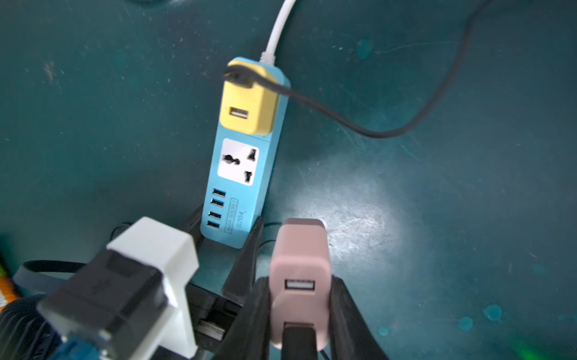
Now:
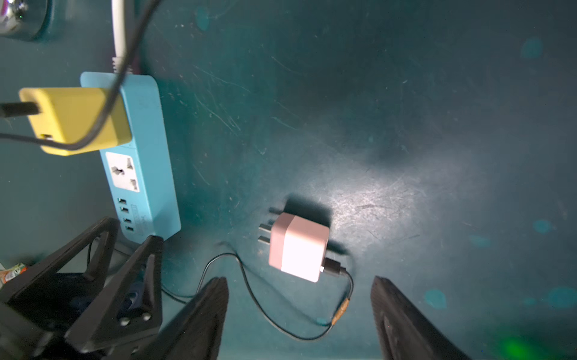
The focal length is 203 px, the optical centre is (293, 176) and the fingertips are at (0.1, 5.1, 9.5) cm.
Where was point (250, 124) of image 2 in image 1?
[377, 146]
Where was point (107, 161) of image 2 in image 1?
[221, 147]
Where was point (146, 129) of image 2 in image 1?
[277, 127]
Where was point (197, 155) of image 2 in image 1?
[308, 162]
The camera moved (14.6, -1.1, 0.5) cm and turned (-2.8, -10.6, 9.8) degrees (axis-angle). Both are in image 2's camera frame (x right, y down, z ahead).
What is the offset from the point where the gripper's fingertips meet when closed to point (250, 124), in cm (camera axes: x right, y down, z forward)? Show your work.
Match in image 1: (377, 146)
Lens distortion: small
With the camera's turn undone = (377, 146) rotated by (2.8, 10.6, -9.8) degrees = (418, 113)
Disparity in x = 418 - 250 = 168 px
Pixels from centre = 418 - 293 = 125 px
Depth = (focal length * move right - pixels from centre * move ahead) / disparity = (203 * 14.6 - 125 * 0.5) / 168 = (2963.8 - 62.5) / 168 = 2901.3 / 168 = 17.3 cm
Right of the camera: about -3.6 cm
Down from the camera: about -4.1 cm
Offset = (right, down, depth) - fingertips = (-3.6, -4.1, 17.3) - (0.1, 5.1, 9.5) = (-3.7, -9.2, 7.8) cm
If I closed now, would that point be between the fingertips? no
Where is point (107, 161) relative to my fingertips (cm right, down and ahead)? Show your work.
Match in image 1: (221, 147)
Lens distortion: small
With the camera's turn undone = (221, 147) rotated by (2.8, 10.6, -9.8) degrees = (256, 148)
Disparity in x = 256 - 107 = 149 px
Pixels from centre = 256 - 293 = -37 px
Depth = (focal length * move right - pixels from centre * move ahead) / disparity = (203 * 14.6 - (-37) * 0.5) / 149 = (2963.8 - (-18.5)) / 149 = 2982.3 / 149 = 20.0 cm
Right of the camera = (x - centre x) * depth / focal length = (107 - 293) * 20.0 / 203 = -18.3 cm
Down from the camera = (y - centre y) * depth / focal length = (161 - 176) * 20.0 / 203 = -1.5 cm
Offset = (right, down, depth) - fingertips = (-18.3, -1.5, 20.0) - (0.1, 5.1, 9.5) = (-18.4, -6.6, 10.5) cm
If I closed now, would that point be between the fingertips? no
